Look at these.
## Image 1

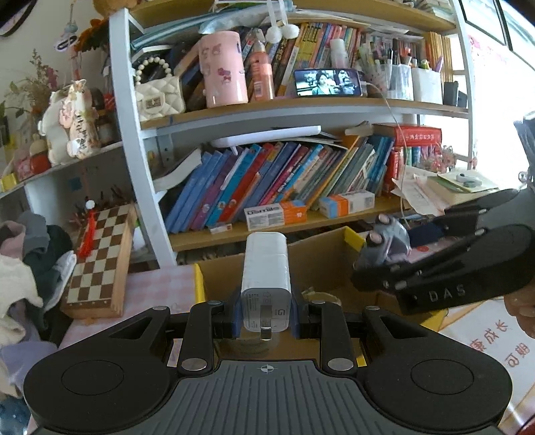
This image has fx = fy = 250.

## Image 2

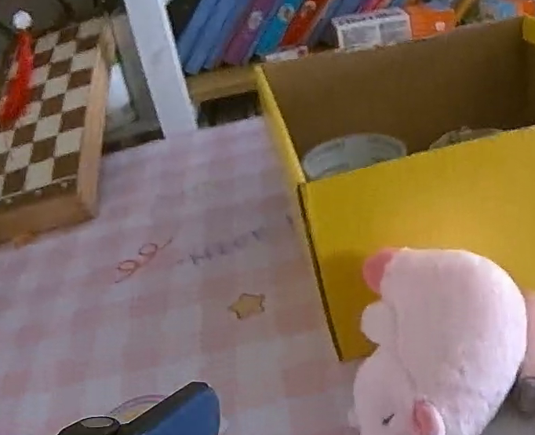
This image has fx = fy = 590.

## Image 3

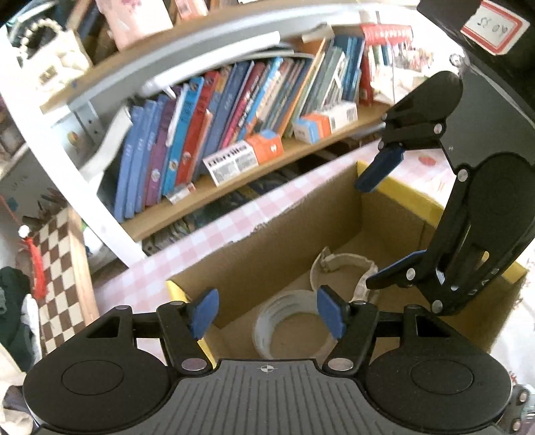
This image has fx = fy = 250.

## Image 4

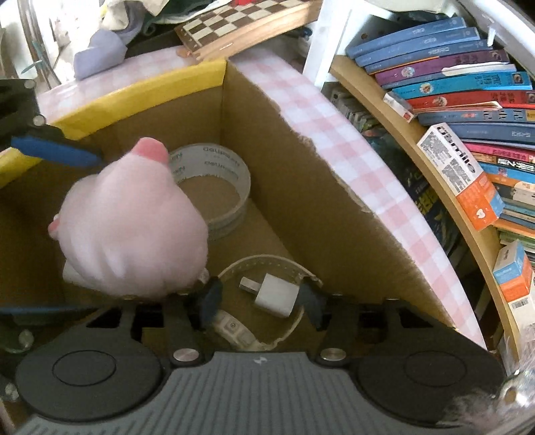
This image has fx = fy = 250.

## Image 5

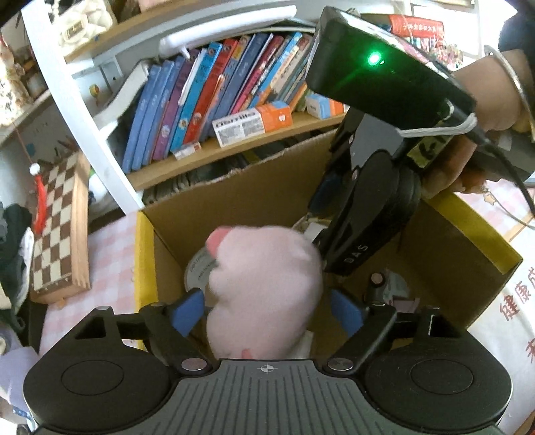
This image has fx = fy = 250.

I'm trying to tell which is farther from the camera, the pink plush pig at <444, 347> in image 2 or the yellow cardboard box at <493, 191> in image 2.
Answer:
The yellow cardboard box lies farther out.
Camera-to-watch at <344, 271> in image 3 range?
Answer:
Around 30.1 centimetres.
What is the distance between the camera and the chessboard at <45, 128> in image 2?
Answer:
It's about 59.1 centimetres away.
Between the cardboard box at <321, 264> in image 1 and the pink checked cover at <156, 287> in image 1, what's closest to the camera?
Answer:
Going with the cardboard box.
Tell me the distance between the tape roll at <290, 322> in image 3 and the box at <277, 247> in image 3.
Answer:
Roughly 9.1 centimetres in a straight line.
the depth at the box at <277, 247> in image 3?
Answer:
Its depth is about 26.1 centimetres.
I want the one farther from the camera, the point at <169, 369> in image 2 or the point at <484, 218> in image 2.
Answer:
The point at <169, 369> in image 2 is more distant.
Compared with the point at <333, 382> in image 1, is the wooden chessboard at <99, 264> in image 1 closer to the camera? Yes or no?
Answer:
no
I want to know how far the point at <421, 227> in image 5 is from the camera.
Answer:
Looks like 19.5 centimetres.
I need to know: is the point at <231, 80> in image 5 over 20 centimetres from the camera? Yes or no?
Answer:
yes
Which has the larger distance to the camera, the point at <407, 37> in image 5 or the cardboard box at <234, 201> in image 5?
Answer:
It's the point at <407, 37> in image 5.
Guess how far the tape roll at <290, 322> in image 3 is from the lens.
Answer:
Depth: 27.4 centimetres.
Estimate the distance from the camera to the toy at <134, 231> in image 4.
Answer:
Around 9.7 centimetres.
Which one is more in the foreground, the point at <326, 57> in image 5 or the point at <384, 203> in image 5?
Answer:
The point at <326, 57> in image 5 is closer.
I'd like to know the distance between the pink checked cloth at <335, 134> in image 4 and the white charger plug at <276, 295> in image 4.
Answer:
Roughly 23.7 centimetres.
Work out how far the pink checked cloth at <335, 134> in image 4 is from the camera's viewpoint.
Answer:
Looks like 31.4 centimetres.
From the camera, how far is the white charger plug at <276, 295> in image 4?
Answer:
Looks like 17.9 centimetres.
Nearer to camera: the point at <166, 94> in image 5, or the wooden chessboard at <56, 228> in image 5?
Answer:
The wooden chessboard at <56, 228> in image 5 is nearer.
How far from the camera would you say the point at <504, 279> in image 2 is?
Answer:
25.7 centimetres, roughly.
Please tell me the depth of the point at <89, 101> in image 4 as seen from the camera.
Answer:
Approximately 29.4 centimetres.
